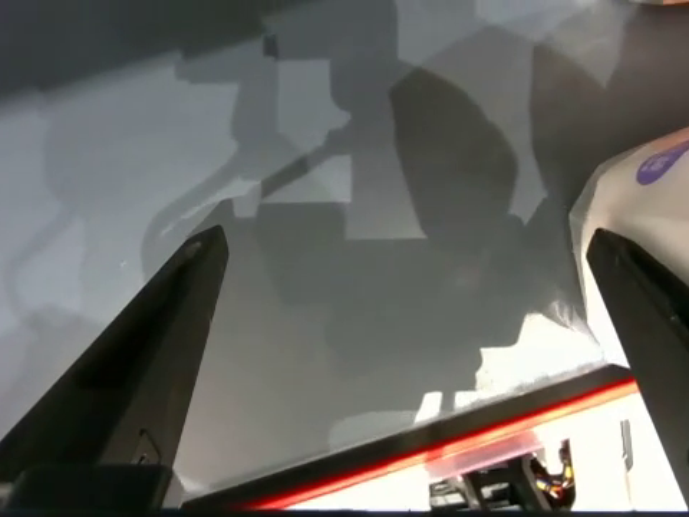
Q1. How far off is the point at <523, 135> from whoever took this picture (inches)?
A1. It's roughly 6.0 inches from the lens.

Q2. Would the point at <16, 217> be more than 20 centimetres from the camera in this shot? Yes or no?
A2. no

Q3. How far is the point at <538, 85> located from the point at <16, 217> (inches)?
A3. Around 6.7 inches.

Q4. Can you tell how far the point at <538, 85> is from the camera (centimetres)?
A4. About 15.2 centimetres.

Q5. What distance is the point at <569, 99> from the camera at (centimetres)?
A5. 15.2 centimetres, roughly.

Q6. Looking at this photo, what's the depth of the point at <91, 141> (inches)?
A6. The point at <91, 141> sits about 6.0 inches away.

